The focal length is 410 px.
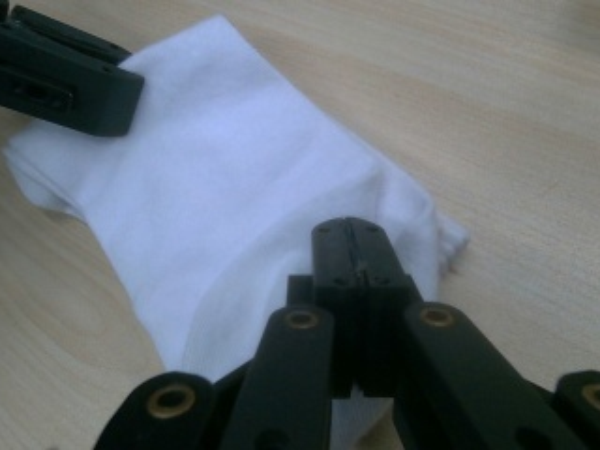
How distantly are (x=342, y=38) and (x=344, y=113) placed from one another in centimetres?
3.0

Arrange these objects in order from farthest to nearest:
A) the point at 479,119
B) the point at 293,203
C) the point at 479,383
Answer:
the point at 479,119 → the point at 293,203 → the point at 479,383

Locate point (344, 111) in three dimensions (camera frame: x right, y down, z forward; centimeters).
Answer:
(1.5, -3.9, 14.0)

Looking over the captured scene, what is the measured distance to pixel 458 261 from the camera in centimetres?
11.9

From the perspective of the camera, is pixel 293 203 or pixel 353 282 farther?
pixel 293 203

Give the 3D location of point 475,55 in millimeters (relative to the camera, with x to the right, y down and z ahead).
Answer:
(58, -56, 132)

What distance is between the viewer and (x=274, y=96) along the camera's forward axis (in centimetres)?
11.6

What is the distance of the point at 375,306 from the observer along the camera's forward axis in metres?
0.069

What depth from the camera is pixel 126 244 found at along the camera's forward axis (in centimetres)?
12.5

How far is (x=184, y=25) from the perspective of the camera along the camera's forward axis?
16.9 cm

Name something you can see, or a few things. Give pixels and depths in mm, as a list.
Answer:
- cloth (220, 197): 113 mm

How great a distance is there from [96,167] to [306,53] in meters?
0.085

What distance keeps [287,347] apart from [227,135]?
2.92 inches

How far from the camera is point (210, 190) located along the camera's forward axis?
0.115 metres

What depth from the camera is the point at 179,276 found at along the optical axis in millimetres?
110

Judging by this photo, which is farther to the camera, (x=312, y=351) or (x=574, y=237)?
(x=574, y=237)

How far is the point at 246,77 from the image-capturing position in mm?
118

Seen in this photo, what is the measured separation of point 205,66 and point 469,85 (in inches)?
3.28
